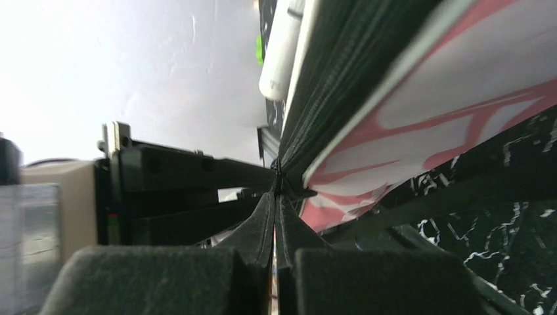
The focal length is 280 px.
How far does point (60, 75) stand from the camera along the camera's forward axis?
0.592 m

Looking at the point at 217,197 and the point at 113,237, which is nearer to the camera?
the point at 113,237

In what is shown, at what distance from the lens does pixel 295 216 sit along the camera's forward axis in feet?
0.347

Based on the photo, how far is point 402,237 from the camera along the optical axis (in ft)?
1.165

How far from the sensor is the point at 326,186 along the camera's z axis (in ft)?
0.590

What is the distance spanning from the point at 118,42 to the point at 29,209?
647mm

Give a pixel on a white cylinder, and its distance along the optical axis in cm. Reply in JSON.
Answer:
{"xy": [282, 52], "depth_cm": 44.5}

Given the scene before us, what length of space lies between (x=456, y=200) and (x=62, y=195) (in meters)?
0.301

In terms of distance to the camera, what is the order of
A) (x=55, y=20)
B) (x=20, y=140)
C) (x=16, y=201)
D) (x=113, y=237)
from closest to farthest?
(x=16, y=201)
(x=113, y=237)
(x=55, y=20)
(x=20, y=140)

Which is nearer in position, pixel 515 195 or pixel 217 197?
pixel 217 197

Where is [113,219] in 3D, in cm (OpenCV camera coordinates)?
(-7.7, 2.8, 13.2)

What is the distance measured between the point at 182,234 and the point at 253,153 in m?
0.692

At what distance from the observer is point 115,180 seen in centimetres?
13.3

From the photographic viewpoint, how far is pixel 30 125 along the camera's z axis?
1.983 feet

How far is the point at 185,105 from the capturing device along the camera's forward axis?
0.712m

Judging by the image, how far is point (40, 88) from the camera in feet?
1.928

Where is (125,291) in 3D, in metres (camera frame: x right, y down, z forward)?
(-0.017, 0.014, 0.030)

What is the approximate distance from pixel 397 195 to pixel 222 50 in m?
0.549
